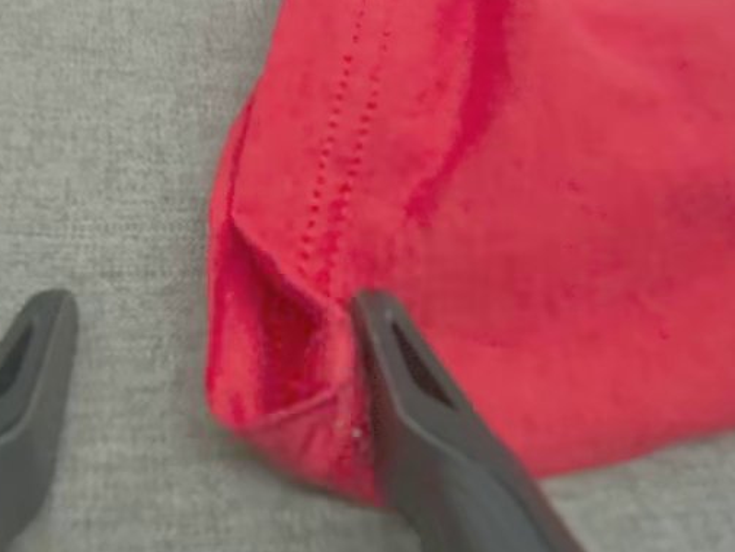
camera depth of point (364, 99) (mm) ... 119
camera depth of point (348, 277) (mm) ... 107
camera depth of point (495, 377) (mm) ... 107
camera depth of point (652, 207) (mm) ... 117
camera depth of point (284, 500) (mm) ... 91
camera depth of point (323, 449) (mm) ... 91
